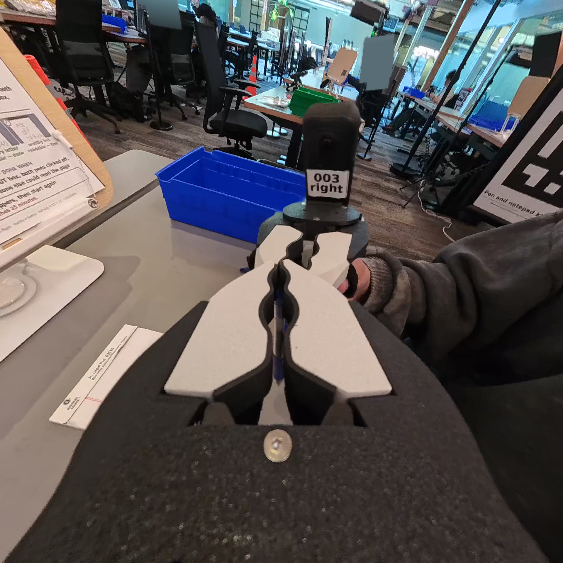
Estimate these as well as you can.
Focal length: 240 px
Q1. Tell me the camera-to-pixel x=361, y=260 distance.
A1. That's 1.0 ft.

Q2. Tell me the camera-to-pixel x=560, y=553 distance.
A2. That's 0.8 ft.

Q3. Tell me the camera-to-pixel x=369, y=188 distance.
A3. That's 9.5 ft.

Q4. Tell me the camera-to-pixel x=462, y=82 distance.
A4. That's 15.2 ft.

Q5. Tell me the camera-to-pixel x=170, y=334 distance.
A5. That's 0.3 ft.

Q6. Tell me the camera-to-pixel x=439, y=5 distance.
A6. That's 16.4 ft.

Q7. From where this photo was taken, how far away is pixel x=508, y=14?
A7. Maybe 15.0 ft.

